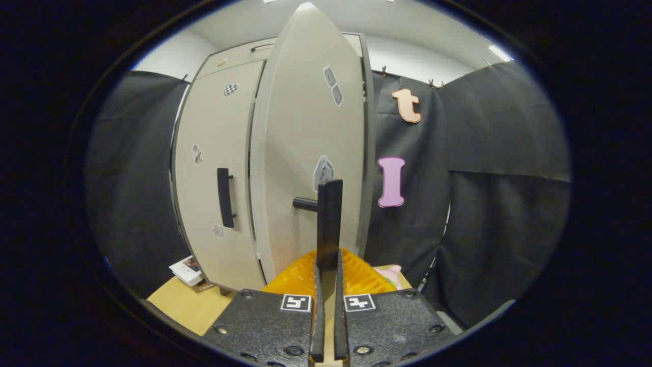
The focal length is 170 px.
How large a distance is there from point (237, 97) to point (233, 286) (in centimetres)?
24.2

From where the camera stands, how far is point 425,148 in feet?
1.019

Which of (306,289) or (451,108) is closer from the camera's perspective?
(306,289)

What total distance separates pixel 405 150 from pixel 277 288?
343 mm

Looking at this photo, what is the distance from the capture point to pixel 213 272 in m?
0.142

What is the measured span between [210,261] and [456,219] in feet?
1.582

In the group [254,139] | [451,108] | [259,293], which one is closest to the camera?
[259,293]

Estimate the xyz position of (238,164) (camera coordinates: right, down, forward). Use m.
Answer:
(-0.071, -0.021, 0.116)

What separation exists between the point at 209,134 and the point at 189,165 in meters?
0.040

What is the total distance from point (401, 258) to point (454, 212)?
18.6cm

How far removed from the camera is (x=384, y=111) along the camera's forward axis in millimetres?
300

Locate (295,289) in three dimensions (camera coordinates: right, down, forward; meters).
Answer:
(-0.018, 0.067, 0.076)

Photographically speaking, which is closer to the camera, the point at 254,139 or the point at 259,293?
the point at 259,293

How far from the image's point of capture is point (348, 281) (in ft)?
0.275

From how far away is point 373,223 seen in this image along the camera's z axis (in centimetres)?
33.2

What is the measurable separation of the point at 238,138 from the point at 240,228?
0.087 m

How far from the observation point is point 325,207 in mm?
97

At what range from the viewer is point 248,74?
0.104 meters

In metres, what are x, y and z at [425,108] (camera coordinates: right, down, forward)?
(0.239, -0.218, 0.299)

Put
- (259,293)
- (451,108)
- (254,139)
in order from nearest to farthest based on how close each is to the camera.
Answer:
(259,293)
(254,139)
(451,108)

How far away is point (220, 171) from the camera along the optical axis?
0.107 meters

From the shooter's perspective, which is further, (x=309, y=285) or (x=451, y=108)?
(x=451, y=108)

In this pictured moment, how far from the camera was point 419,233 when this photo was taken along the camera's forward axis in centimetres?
33.6
